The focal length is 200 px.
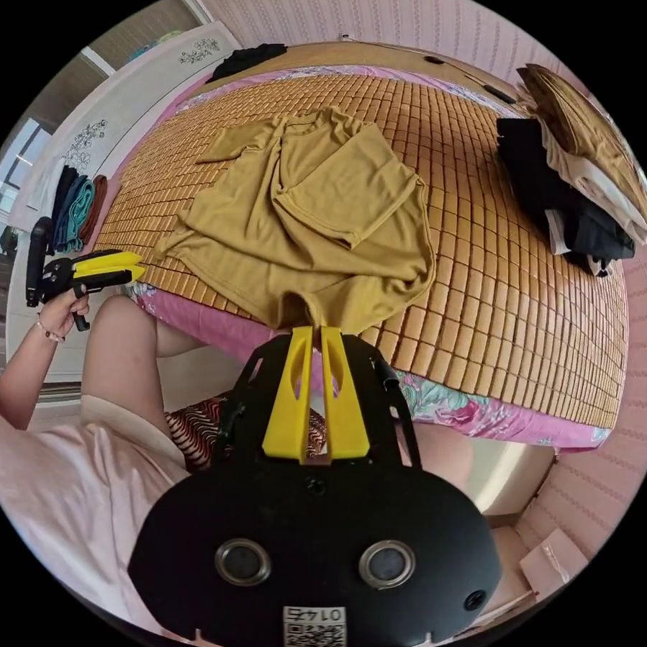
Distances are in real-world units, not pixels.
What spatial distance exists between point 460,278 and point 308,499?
27.4cm

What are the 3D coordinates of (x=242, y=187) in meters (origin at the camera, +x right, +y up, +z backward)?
(-0.136, 0.234, -0.284)

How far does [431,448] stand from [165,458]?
37.8 cm

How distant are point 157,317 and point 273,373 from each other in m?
0.406

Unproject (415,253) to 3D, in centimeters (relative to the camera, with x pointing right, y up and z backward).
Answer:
(11.6, 8.8, -23.1)

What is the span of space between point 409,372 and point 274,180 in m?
0.332

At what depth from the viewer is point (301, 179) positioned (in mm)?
269

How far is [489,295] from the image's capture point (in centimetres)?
21.2

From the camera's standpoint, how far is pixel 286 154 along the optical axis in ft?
0.913

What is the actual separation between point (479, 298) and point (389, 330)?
0.432 ft

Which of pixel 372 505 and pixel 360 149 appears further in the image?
pixel 360 149

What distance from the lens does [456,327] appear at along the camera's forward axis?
0.705 feet

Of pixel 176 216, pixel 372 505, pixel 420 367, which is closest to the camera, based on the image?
pixel 372 505

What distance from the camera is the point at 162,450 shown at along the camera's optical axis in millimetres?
213

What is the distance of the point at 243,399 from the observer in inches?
2.86

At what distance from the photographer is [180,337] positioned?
459 millimetres

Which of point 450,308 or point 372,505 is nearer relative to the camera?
point 372,505

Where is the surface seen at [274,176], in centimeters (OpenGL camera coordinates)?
(-7.6, 23.3, -26.5)

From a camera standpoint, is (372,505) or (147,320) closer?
(372,505)

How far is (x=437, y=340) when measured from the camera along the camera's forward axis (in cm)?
21.8

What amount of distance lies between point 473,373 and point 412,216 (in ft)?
0.712

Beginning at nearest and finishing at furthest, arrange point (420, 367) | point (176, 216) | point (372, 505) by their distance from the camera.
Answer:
point (372, 505) < point (420, 367) < point (176, 216)

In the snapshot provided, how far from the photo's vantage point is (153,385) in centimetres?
29.5
